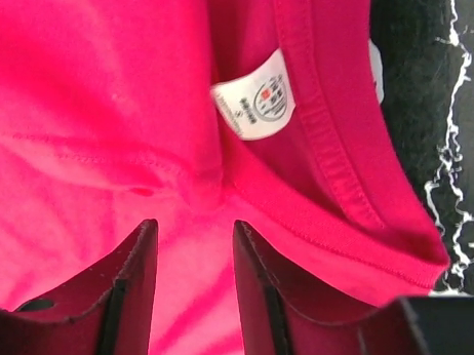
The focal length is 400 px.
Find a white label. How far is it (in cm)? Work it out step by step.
Pixel: (254, 103)
Opposite edges: (226, 120), (289, 84)
Size in pixels = sqrt((289 - 226)**2 + (120 - 84)**2) = 73 px
Physical size ~ 2.6 cm
Depth = focal length * physical size / size in pixels = 400 * 2.6 / 73 = 14.2 cm
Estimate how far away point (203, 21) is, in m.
0.136
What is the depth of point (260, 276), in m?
0.092
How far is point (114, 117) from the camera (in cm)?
16.9
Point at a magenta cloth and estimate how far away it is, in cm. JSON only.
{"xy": [45, 60], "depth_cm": 16.1}
